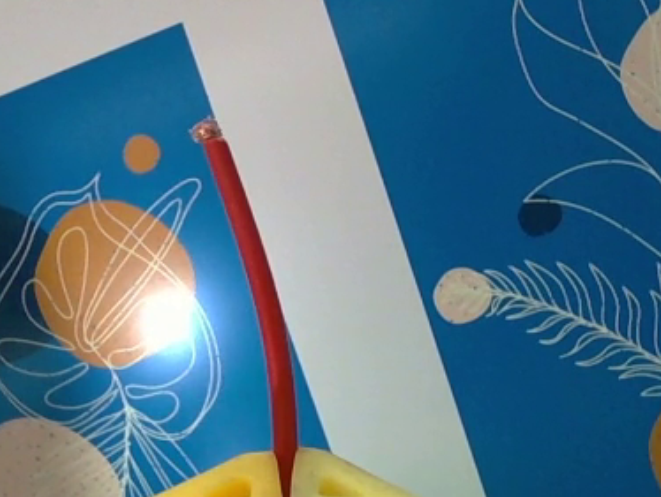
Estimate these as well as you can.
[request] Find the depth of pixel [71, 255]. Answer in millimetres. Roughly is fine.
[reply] Approximately 648 mm.
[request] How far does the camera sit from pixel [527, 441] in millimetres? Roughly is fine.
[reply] 639 mm or so.
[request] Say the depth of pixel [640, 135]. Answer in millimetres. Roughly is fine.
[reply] It's about 588 mm away.
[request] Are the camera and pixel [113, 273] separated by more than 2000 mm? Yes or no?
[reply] no
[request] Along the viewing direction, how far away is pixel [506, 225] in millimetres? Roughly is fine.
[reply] Around 609 mm.
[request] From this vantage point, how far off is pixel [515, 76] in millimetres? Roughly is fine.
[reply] It's about 589 mm away.
